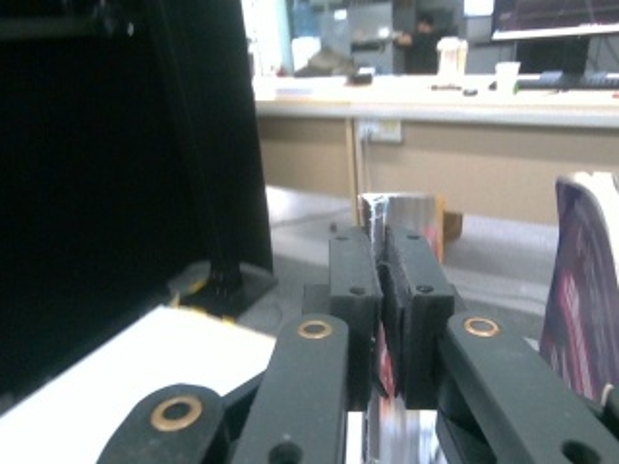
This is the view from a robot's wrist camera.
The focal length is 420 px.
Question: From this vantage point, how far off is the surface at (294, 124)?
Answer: 1.75 meters

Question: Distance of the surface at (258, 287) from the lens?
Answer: 1.78 meters

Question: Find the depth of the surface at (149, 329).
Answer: 0.59 meters

